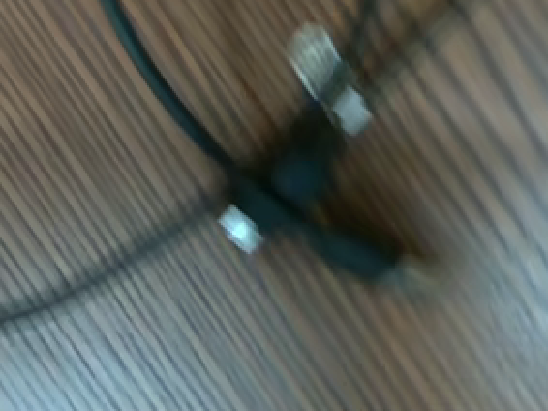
* **viewer distance to the surface at (173, 16):** 14.4 cm
* **the surface at (291, 204) observed depth:** 14.4 cm
* **depth of the surface at (18, 334):** 15.8 cm
* **distance the surface at (18, 334) to the surface at (291, 204):** 7.5 cm
* **distance between the surface at (274, 30) and the surface at (452, 150):** 4.9 cm
* **distance camera to the surface at (452, 150):** 14.1 cm
* **the surface at (12, 303) camera depth:** 15.7 cm
* **the surface at (274, 30) range from camera:** 14.2 cm
